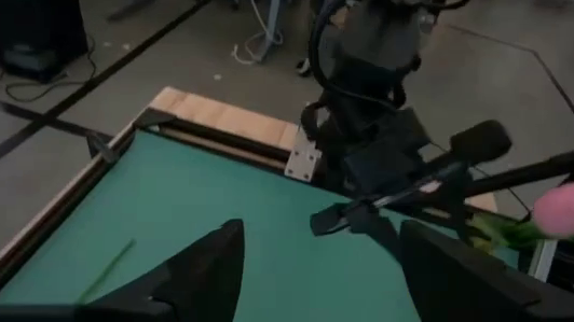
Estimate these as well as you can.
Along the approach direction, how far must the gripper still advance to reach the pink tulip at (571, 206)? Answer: Around 0.215 m to go.
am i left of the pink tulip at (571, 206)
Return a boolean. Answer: true
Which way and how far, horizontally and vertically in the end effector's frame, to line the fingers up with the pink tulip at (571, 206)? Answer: Go 0.261 m to the right and 0.087 m down.
